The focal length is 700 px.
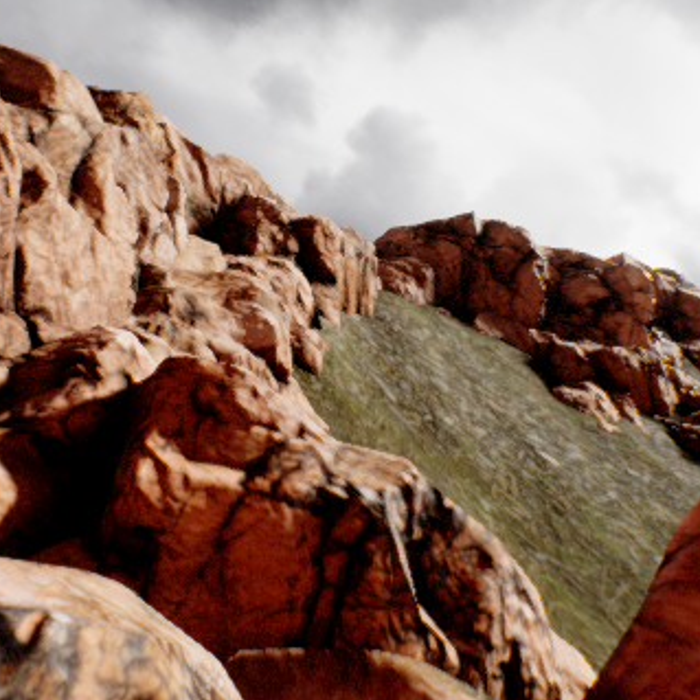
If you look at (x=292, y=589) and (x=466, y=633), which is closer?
(x=292, y=589)

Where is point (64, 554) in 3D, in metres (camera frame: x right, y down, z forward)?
(-5.40, 3.74, 13.70)

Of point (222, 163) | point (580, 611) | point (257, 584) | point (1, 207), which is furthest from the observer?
point (222, 163)

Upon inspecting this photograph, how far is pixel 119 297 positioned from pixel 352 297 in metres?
26.0

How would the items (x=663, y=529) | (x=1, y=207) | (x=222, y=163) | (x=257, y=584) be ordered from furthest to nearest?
(x=222, y=163) > (x=663, y=529) > (x=1, y=207) > (x=257, y=584)

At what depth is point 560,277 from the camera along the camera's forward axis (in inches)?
3098

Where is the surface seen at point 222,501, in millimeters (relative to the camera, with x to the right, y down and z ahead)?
(-2605, 2947, 14707)

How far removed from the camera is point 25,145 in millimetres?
19842

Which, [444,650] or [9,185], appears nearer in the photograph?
[444,650]

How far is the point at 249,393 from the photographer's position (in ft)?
55.1

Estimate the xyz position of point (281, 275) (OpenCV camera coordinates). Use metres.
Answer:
(-3.99, -4.52, 40.39)

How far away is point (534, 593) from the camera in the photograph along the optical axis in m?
17.8

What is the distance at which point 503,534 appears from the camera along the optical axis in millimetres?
35112

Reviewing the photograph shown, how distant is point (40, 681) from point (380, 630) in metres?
8.59

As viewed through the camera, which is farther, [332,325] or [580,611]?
[332,325]

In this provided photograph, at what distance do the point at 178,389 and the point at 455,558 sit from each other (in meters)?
7.28

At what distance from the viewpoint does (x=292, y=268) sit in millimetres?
42340

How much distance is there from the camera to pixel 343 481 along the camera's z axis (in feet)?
53.0

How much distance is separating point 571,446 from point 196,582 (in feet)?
131

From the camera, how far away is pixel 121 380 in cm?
1813

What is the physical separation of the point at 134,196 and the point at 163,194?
2089 millimetres

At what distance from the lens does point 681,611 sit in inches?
613

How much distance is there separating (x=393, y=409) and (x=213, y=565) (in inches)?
1017
